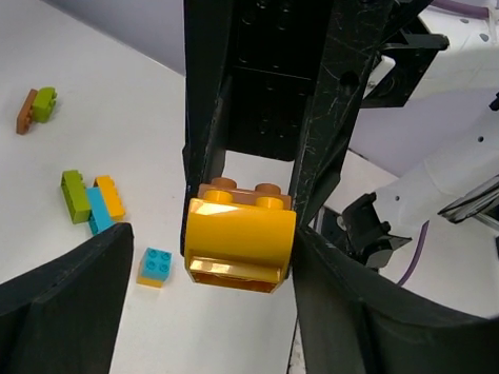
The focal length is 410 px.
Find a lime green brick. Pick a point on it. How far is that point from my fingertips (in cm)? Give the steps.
Where the fingertips would meet: at (209, 232), depth ~ 14.9 cm
Lime green brick: at (73, 184), depth ~ 52.3 cm
Forward = object depth - fingertip depth = 52.3 - 14.9 = 37.4 cm
Right of the fingertips ~ -18.7 cm
Down from the fingertips ~ -1.7 cm
Straight-line distance = sqrt(forward**2 + right**2 + down**2) = sqrt(37.4**2 + (-18.7)**2 + (-1.7)**2) = 41.8 cm
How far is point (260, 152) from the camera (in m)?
0.22
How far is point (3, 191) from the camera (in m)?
0.51
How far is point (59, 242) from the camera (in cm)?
50.4
